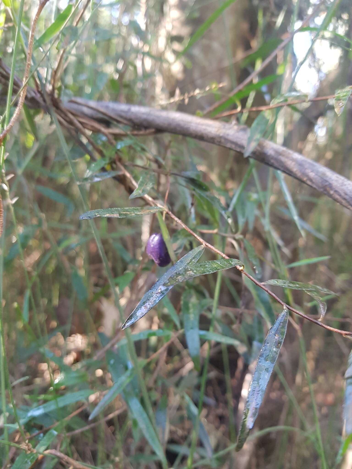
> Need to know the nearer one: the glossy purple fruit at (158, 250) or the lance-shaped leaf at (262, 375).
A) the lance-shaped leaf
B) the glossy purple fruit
A
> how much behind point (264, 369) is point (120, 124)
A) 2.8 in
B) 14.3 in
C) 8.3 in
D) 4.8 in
D
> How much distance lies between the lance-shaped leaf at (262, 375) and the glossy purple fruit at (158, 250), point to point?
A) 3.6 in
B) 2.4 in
A
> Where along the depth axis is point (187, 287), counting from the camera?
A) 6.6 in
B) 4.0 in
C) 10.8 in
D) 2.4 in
C
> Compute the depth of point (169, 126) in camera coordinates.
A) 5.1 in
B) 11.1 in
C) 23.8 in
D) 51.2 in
B
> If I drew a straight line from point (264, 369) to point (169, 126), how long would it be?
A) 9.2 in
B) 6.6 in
B
